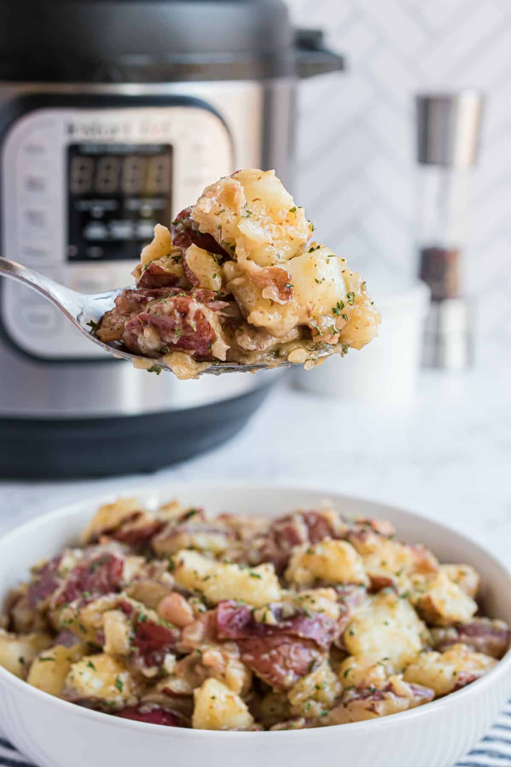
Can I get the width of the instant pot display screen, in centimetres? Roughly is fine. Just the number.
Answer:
7
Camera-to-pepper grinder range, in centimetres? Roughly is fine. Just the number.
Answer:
118
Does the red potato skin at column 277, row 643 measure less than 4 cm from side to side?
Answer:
Yep.
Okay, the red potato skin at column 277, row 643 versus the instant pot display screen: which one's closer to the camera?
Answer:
red potato skin
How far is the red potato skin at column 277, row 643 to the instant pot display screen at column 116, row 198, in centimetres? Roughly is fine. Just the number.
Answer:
30
